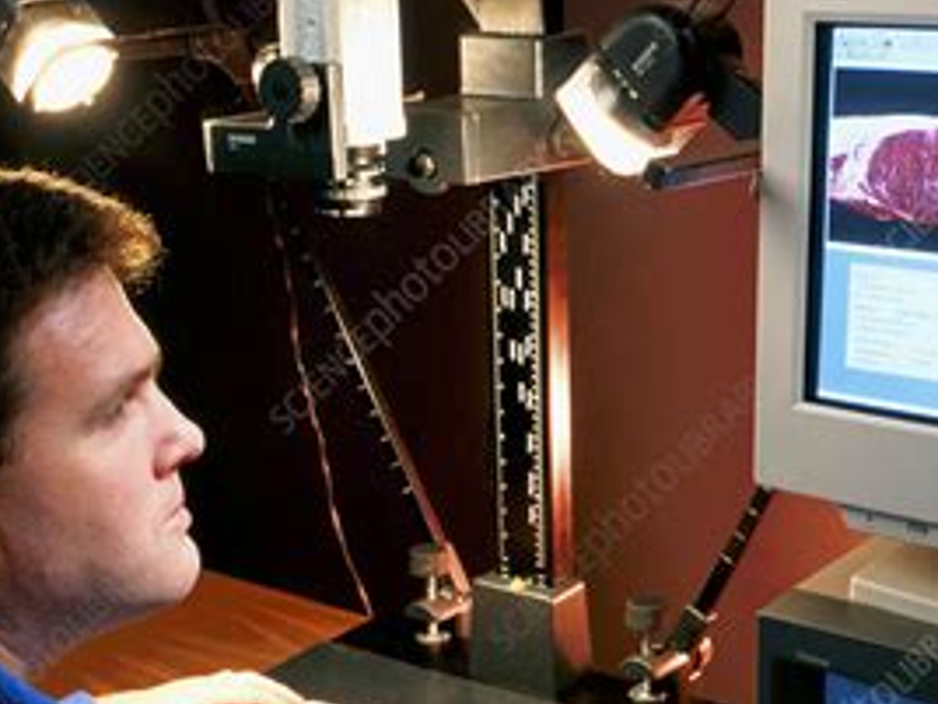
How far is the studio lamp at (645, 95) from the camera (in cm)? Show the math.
Edge pixels: (566, 125), (742, 44)
True size ~ 15.2 cm
Size in pixels = sqrt((742 - 566)**2 + (125 - 44)**2) = 194 px
Focal length ~ 1730 px
Depth = focal length * true size / size in pixels = 1730 * 15.2 / 194 = 135.5 cm
